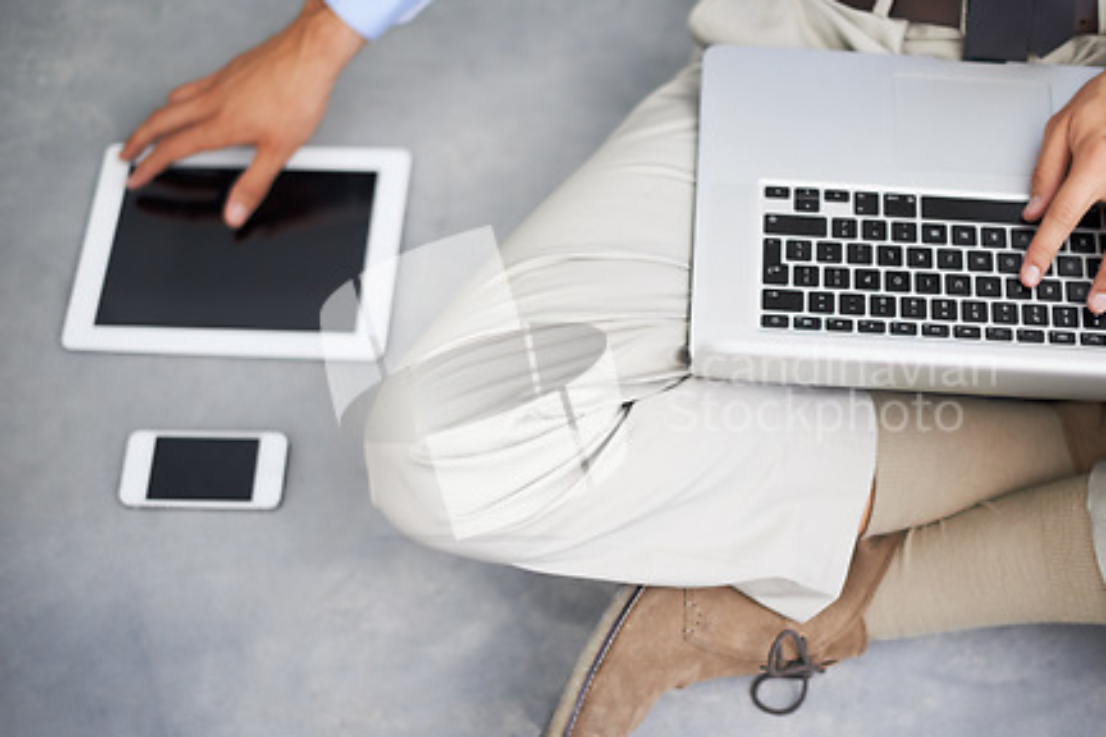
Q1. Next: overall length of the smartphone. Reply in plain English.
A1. I'd guess 11.7 centimeters.

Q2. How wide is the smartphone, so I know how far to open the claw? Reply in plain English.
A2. Somewhere near 5.4 centimeters.

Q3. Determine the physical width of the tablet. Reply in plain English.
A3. roughly 15.6 centimeters

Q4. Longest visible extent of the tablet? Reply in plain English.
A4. 24.7 centimeters, roughly.

